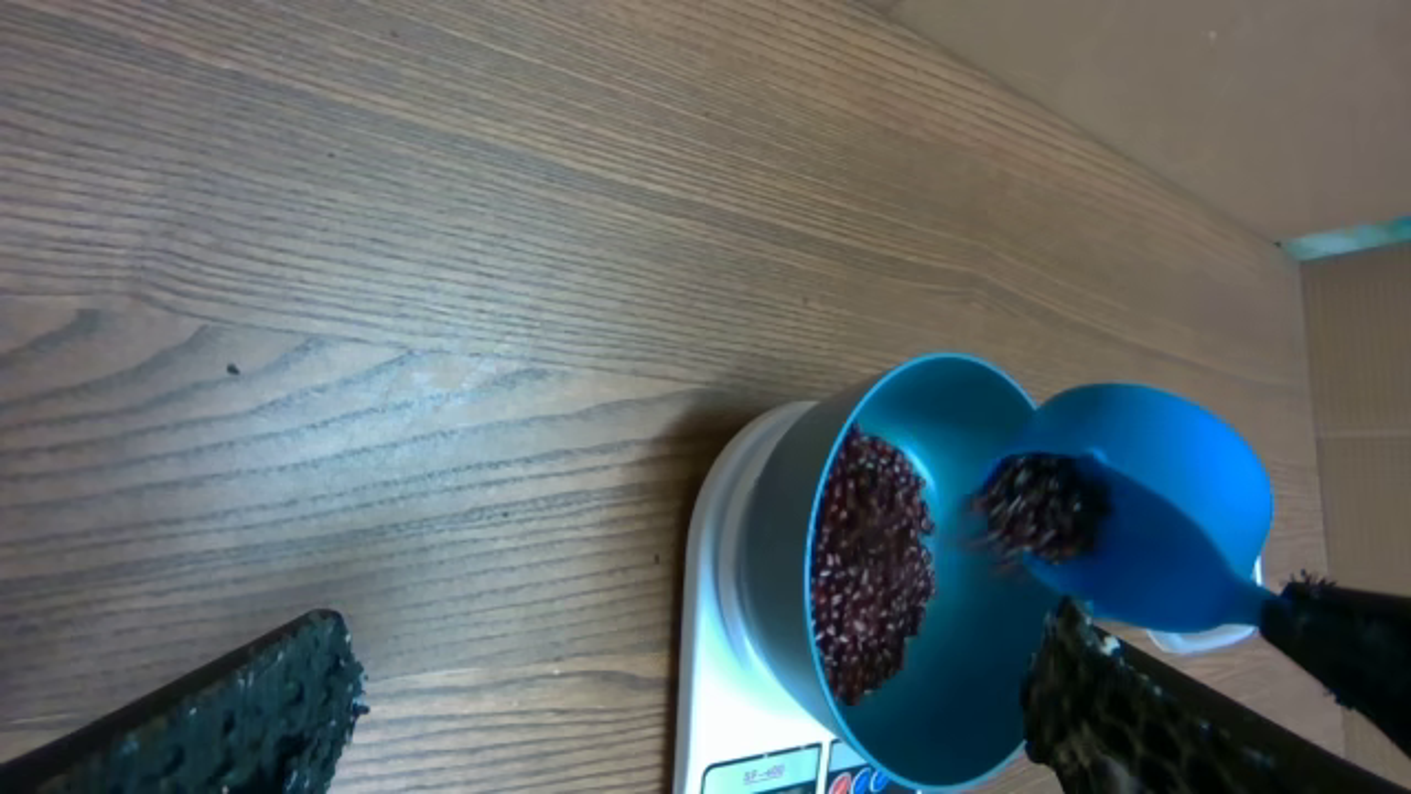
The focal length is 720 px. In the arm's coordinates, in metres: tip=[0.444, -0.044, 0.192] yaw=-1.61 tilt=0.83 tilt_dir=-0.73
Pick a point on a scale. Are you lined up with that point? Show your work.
Scale: pixel (757, 748)
Spot straight below the gripper: (389, 556)
Offset right in the picture ~ 0.154 m
Offset up in the picture ~ -0.087 m
Picture right, in the arm's axes = (cos(yaw), sin(yaw)) = (cos(-1.61), sin(-1.61)) = (-0.039, -0.999)
Picture up, in the arm's axes = (-sin(yaw), cos(yaw)) = (0.999, -0.039)
Move = offset right * picture right + offset up * picture up = 0.154 * (-0.039, -0.999) + (-0.087) * (0.999, -0.039) = (-0.093, -0.150) m
Goal = tip + move = (0.444, -0.044) + (-0.093, -0.150) = (0.351, -0.194) m
Distance to move = sqrt((-0.093)**2 + (-0.150)**2) = 0.176 m
Lined up (within 0.02 m)? 0.176 >= 0.02, so no
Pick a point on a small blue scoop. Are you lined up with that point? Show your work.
Small blue scoop: pixel (1158, 581)
Spot straight below the gripper: (389, 556)
Offset right in the picture ~ 0.199 m
Offset up in the picture ~ -0.004 m
Picture right, in the arm's axes = (cos(yaw), sin(yaw)) = (cos(-1.61), sin(-1.61)) = (-0.039, -0.999)
Picture up, in the arm's axes = (-sin(yaw), cos(yaw)) = (0.999, -0.039)
Move = offset right * picture right + offset up * picture up = 0.199 * (-0.039, -0.999) + (-0.004) * (0.999, -0.039) = (-0.012, -0.199) m
Goal = tip + move = (0.444, -0.044) + (-0.012, -0.199) = (0.432, -0.243) m
Distance to move = sqrt((-0.012)**2 + (-0.199)**2) = 0.199 m
Lined up (within 0.02 m)? 0.199 >= 0.02, so no
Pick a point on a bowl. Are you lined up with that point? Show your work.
Bowl: pixel (933, 726)
Spot straight below the gripper: (389, 556)
Offset right in the picture ~ 0.209 m
Offset up in the picture ~ -0.075 m
Picture right, in the arm's axes = (cos(yaw), sin(yaw)) = (cos(-1.61), sin(-1.61)) = (-0.039, -0.999)
Picture up, in the arm's axes = (-sin(yaw), cos(yaw)) = (0.999, -0.039)
Move = offset right * picture right + offset up * picture up = 0.209 * (-0.039, -0.999) + (-0.075) * (0.999, -0.039) = (-0.083, -0.206) m
Goal = tip + move = (0.444, -0.044) + (-0.083, -0.206) = (0.361, -0.250) m
Distance to move = sqrt((-0.083)**2 + (-0.206)**2) = 0.222 m
Lined up (within 0.02 m)? 0.222 >= 0.02, so no
